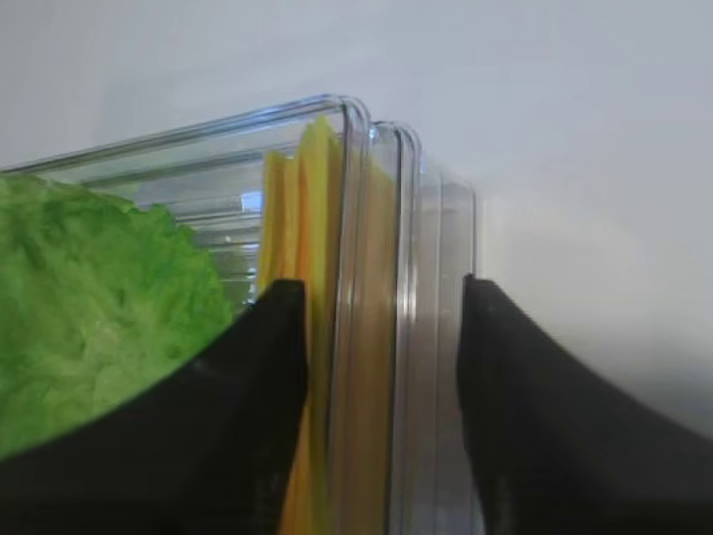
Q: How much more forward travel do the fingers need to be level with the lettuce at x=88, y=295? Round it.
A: About 0.12 m along the axis.
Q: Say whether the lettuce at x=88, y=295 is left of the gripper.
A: Yes
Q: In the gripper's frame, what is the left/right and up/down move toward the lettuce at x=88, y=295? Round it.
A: Move the gripper 0.11 m left and 0.06 m down.
